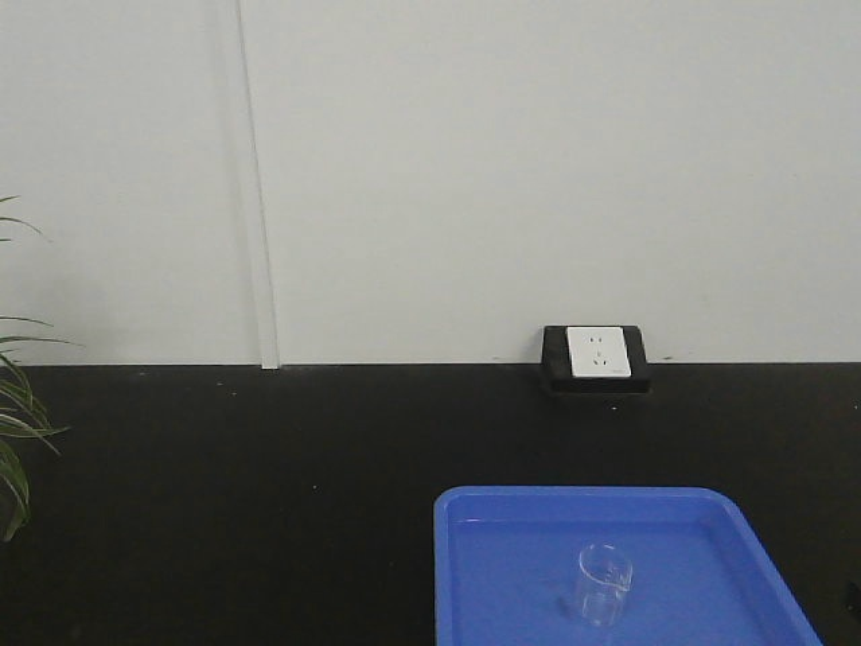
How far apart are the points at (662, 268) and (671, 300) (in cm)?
6.0
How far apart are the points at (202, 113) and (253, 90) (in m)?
0.08
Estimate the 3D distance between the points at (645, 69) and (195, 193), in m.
0.65
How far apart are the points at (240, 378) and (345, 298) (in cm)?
21.6
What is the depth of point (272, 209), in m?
0.96
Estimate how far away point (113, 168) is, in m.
0.94
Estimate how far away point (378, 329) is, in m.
1.05
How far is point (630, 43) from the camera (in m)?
0.88
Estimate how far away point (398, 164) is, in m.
0.94
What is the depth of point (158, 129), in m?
0.92
